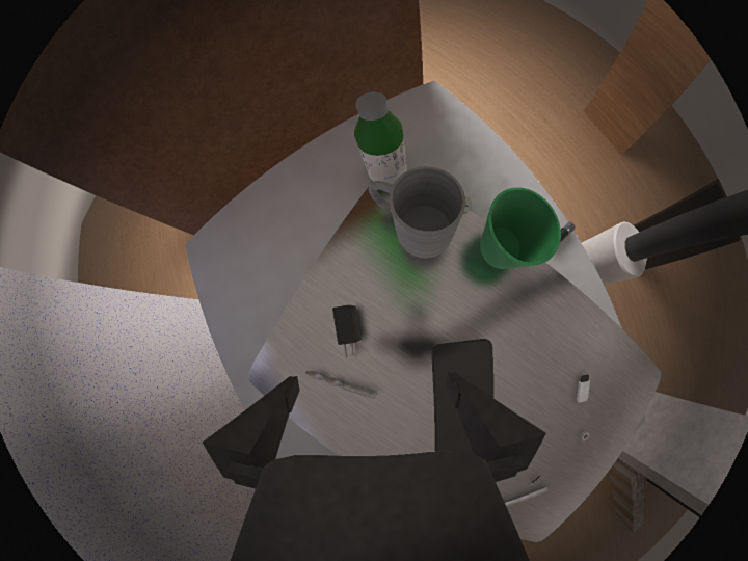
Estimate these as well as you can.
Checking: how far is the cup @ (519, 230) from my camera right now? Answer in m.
0.277 meters.
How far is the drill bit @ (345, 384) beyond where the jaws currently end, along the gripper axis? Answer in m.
0.143 meters.
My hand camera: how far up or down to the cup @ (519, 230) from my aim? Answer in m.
0.091 meters up.
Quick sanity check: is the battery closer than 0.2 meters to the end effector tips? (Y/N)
N.
